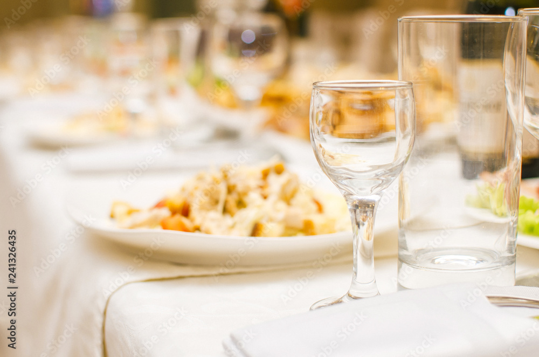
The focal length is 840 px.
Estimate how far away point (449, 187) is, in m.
0.47
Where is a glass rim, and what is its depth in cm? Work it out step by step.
Pixel: (461, 19)
Endpoints: (399, 18), (525, 19)
Span in the image = sqrt((525 - 399)^2 + (19 - 18)^2) = 126 px
Real span: about 6.7 cm
Distance = focal length * real span / span in the image = 840 * 6.7 / 126 = 44.7 cm
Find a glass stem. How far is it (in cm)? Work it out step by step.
Pixel: (363, 245)
Endpoints: (363, 197), (363, 297)
Span in the image = 297 - 197 = 100 px
Real span: about 5.4 cm
Distance = focal length * real span / span in the image = 840 * 5.4 / 100 = 45.4 cm
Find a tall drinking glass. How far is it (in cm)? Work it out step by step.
Pixel: (461, 149)
Endpoints: (456, 280), (467, 15)
Span in the image = sqrt((467 - 456)^2 + (280 - 15)^2) = 265 px
Real span: about 14.5 cm
Distance = focal length * real span / span in the image = 840 * 14.5 / 265 = 46.0 cm
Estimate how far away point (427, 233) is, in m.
0.47
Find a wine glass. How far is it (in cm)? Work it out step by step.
Pixel: (362, 156)
Endpoints: (357, 297), (364, 82)
Span in the image = sqrt((364 - 357)^2 + (297 - 82)^2) = 215 px
Real span: about 10.9 cm
Distance = focal length * real span / span in the image = 840 * 10.9 / 215 = 42.6 cm
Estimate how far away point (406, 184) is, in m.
0.47
